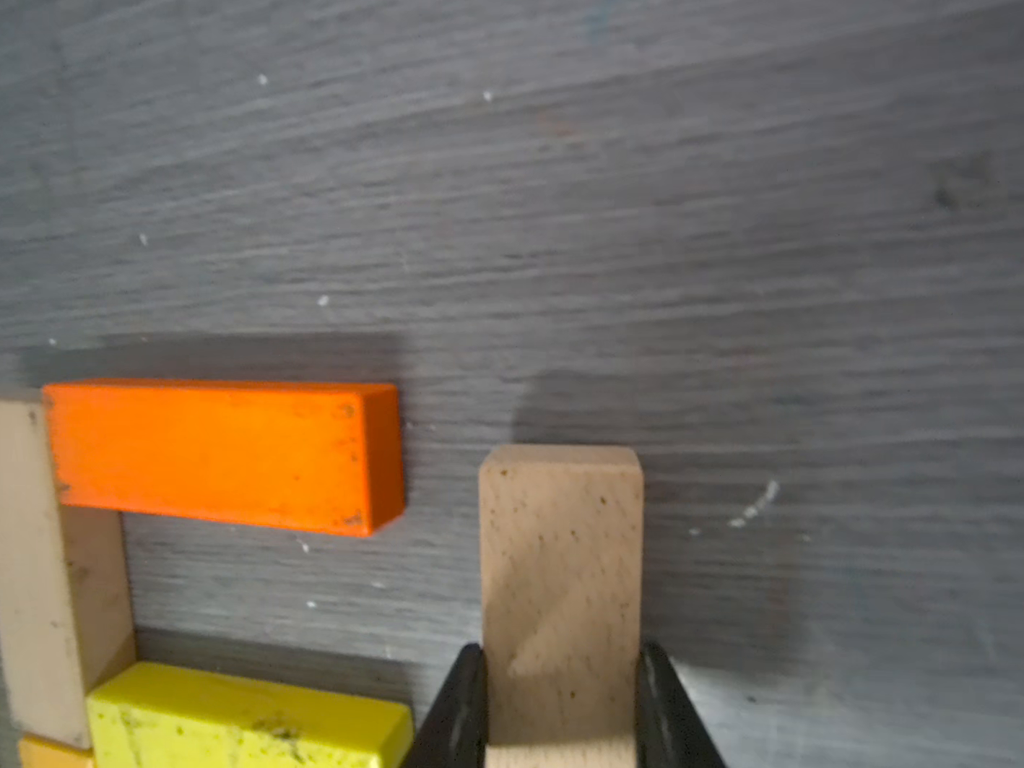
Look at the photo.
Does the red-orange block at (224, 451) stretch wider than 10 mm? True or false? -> True.
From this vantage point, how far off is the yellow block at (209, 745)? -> Close to 121 mm.
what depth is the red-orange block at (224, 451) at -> The red-orange block at (224, 451) sits about 107 mm away.
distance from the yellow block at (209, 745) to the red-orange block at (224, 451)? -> Roughly 73 mm in a straight line.
